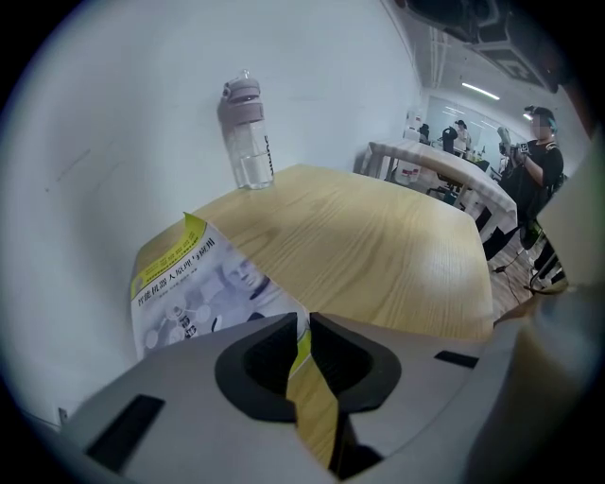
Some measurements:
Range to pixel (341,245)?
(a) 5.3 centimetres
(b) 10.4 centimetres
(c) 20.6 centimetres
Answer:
(c)
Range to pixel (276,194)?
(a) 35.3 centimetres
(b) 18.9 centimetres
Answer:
(a)
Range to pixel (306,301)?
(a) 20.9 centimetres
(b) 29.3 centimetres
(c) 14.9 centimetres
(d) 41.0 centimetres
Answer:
(c)
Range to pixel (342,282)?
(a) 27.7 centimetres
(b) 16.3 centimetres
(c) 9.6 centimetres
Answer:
(b)
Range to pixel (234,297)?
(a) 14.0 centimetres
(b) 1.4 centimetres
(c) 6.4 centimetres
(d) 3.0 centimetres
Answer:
(a)
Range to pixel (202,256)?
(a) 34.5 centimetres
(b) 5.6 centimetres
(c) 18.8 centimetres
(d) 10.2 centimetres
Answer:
(c)
